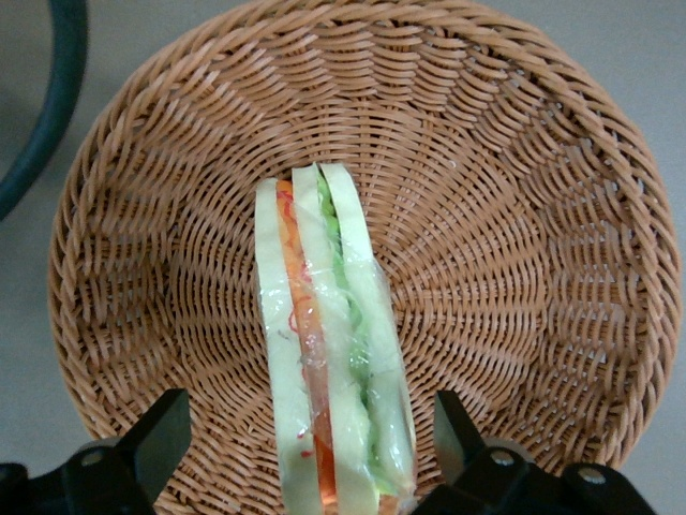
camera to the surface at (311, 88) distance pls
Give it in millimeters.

About 205 millimeters.

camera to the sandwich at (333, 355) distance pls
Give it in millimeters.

About 149 millimeters.

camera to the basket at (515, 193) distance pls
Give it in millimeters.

About 217 millimeters.

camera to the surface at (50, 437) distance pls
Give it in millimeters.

About 277 millimeters.

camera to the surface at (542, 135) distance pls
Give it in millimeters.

About 187 millimeters.

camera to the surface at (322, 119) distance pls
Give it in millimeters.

About 213 millimeters.

